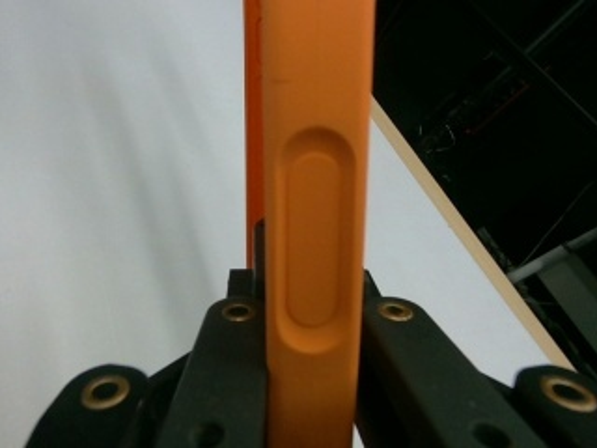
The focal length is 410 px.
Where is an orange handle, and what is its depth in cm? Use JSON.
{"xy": [318, 40], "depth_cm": 4.9}
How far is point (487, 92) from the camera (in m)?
1.80
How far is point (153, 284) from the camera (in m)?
0.22
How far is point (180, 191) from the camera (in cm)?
27.2
